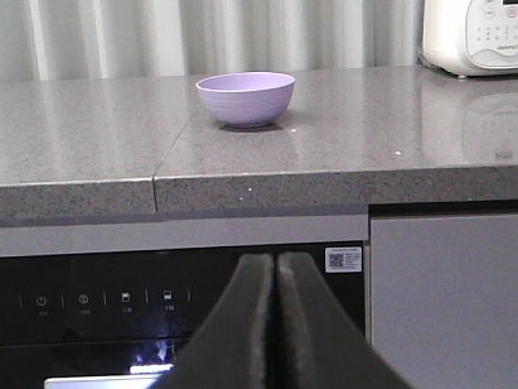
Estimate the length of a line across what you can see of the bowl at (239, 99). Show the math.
Physical size ≈ 11.3 cm
Edges: (201, 99), (289, 99)
Apparent size = 289 - 201 = 88 px
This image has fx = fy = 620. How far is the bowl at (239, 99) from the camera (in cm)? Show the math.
Depth = focal length × physical size / apparent size = 620 × 11.3 / 88 = 79.6 cm
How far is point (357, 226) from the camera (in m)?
0.669
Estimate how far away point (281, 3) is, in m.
1.228
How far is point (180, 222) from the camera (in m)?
0.666
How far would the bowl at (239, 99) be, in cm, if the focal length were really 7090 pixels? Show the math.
Depth = focal length × physical size / apparent size = 7090 × 11.3 / 88 = 910.4 cm
